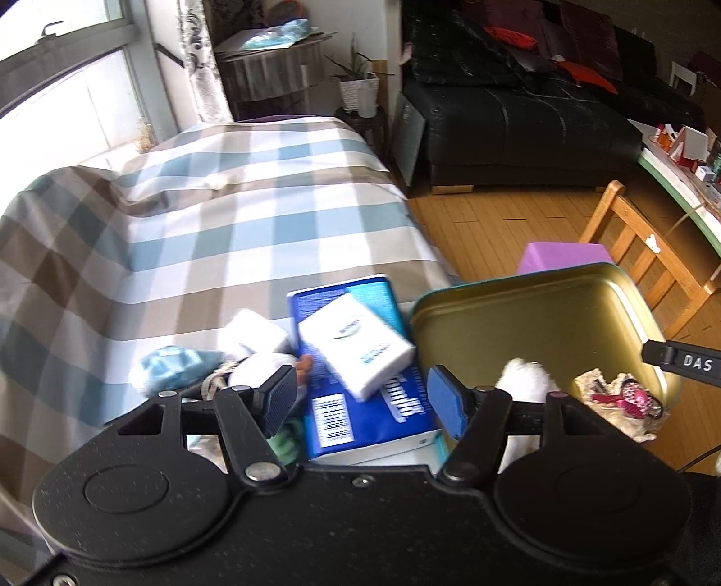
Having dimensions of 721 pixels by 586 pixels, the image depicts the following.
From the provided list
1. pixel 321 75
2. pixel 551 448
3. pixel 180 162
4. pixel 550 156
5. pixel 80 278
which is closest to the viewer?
pixel 551 448

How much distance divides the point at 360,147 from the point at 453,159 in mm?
497

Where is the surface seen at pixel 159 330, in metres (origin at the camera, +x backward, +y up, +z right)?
(-0.356, -0.043, -0.250)

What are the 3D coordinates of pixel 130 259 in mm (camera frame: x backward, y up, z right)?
(-427, 55, -362)

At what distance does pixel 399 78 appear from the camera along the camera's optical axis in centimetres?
104.5

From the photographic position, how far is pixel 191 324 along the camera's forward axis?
35.8 cm

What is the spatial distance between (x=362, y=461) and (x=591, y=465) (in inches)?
9.11

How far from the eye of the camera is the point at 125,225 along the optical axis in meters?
0.46

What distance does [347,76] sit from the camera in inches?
38.44

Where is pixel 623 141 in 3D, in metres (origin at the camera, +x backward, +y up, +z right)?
(-0.915, 0.599, 1.016)

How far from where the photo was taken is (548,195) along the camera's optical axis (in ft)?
3.72

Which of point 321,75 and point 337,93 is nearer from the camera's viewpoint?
point 321,75

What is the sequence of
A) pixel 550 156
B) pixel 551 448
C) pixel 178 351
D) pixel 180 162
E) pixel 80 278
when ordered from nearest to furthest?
pixel 551 448
pixel 178 351
pixel 80 278
pixel 180 162
pixel 550 156

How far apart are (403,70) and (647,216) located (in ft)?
3.94

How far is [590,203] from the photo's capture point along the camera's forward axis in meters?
1.11

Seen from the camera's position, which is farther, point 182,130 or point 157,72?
point 182,130

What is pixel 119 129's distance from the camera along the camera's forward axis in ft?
3.31

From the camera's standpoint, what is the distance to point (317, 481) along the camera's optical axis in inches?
2.29

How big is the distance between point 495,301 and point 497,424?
30.1cm

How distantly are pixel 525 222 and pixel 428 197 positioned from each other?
351 millimetres

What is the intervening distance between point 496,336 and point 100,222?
0.58m

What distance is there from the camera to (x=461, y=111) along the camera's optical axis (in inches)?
34.15

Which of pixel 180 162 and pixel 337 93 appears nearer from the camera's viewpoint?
pixel 180 162
